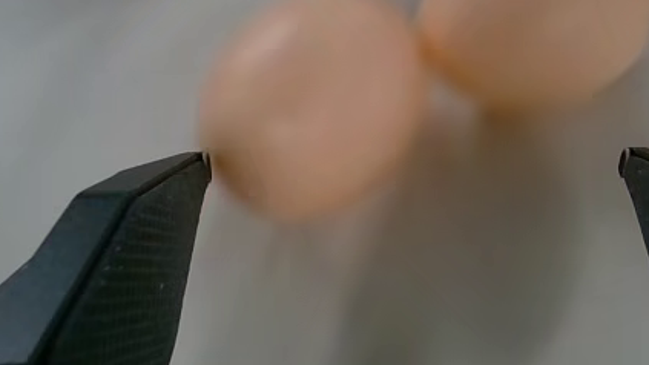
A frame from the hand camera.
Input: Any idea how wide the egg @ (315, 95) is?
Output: 1.7 inches
